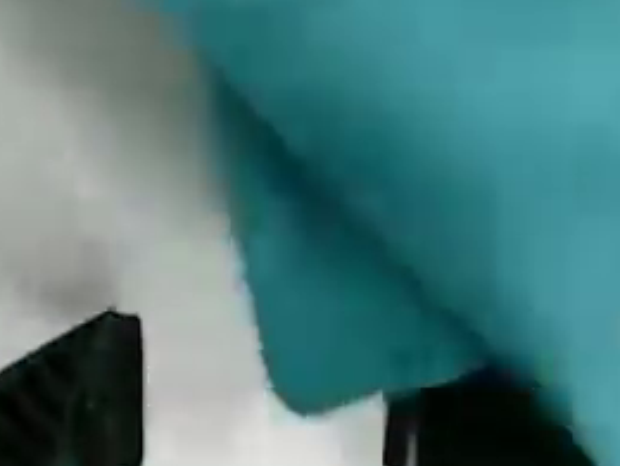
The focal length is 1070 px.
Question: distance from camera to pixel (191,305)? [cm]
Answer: Pixel (191,305) sits about 13.0 centimeters away.

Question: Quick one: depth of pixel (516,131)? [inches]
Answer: The camera is 4.6 inches from pixel (516,131).

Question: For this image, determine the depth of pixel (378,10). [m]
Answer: The depth is 0.110 meters.

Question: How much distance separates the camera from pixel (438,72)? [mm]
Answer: I'd say 113 millimeters.

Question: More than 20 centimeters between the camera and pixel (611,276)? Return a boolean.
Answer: false

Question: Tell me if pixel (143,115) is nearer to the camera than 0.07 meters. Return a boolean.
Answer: false

